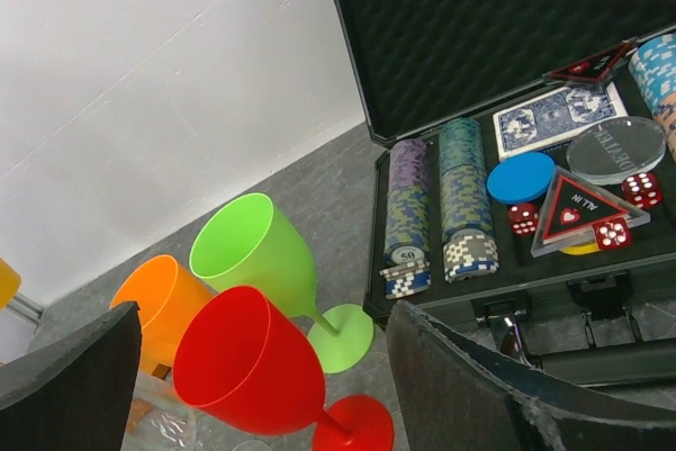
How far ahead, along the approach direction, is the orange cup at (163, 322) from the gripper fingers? about 0.116m
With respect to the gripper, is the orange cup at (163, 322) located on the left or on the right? left
